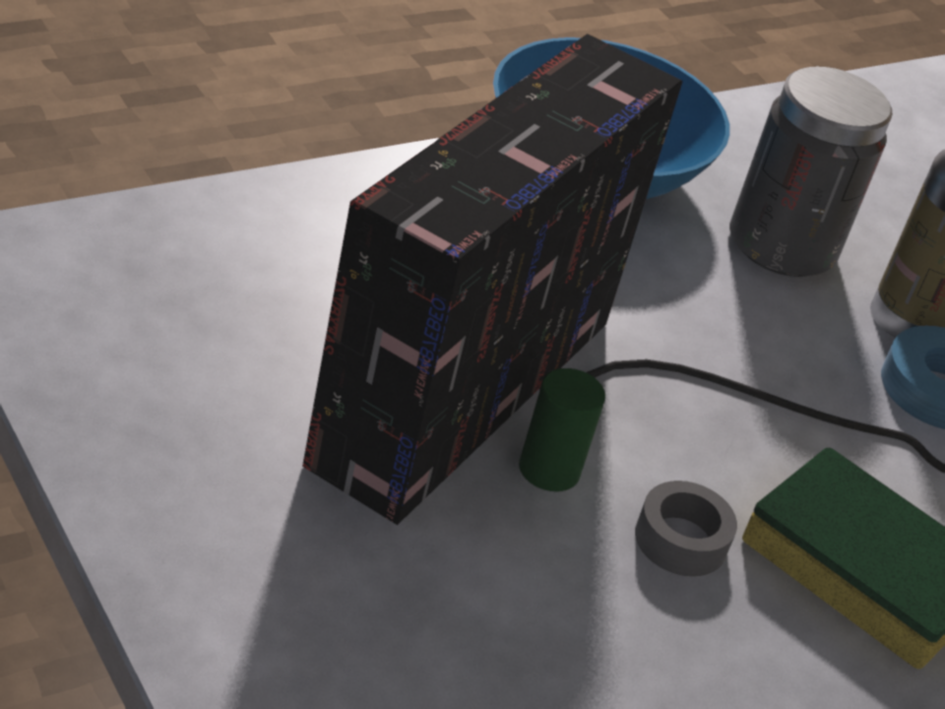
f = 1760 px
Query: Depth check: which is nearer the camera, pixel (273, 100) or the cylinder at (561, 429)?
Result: The cylinder at (561, 429)
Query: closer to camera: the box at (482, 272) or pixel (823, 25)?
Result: The box at (482, 272)
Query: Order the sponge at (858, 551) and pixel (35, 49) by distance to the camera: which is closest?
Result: The sponge at (858, 551)
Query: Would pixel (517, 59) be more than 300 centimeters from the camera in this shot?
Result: No
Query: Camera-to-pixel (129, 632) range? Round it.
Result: 79 centimeters
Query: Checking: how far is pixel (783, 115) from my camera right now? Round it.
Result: 105 centimeters
